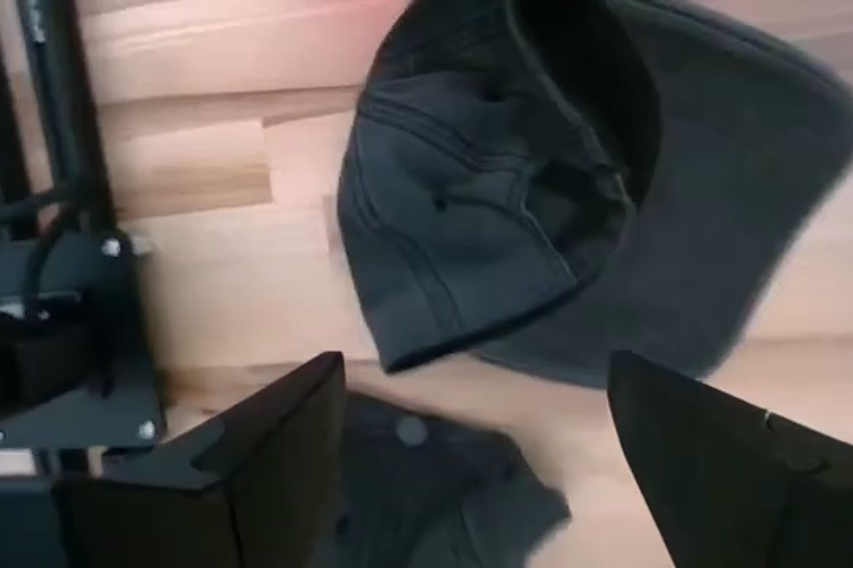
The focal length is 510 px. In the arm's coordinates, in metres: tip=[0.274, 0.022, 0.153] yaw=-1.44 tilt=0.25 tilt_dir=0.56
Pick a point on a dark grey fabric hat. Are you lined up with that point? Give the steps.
Dark grey fabric hat: at (604, 144)
Going straight down, the gripper lands at: (487, 294)
Gap right in the picture ≈ 0.049 m
Gap up in the picture ≈ 0.066 m
Picture right, in the arm's axes = (cos(yaw), sin(yaw)) = (cos(-1.44), sin(-1.44)) = (0.130, -0.991)
Picture up, in the arm's axes = (-sin(yaw), cos(yaw)) = (0.991, 0.130)
Move = gap right × picture right + gap up × picture up = 0.049 × (0.130, -0.991) + 0.066 × (0.991, 0.130) = (0.072, -0.040) m
New position = tip + move = (0.274, 0.022) + (0.072, -0.040) = (0.346, -0.018) m
Length of the move = √(0.072² + (-0.040)²) = 0.082 m
Lined up (within 0.02 m)? 0.082 ≥ 0.02, so no
